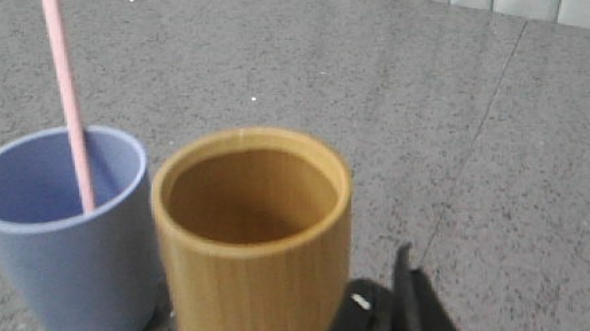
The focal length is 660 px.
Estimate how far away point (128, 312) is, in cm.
34.1
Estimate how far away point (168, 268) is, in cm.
27.1
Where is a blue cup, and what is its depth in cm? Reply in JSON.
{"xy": [81, 268], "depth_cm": 30.1}
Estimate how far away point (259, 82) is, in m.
0.591
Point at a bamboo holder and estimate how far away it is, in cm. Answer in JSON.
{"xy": [251, 203], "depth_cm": 32.1}
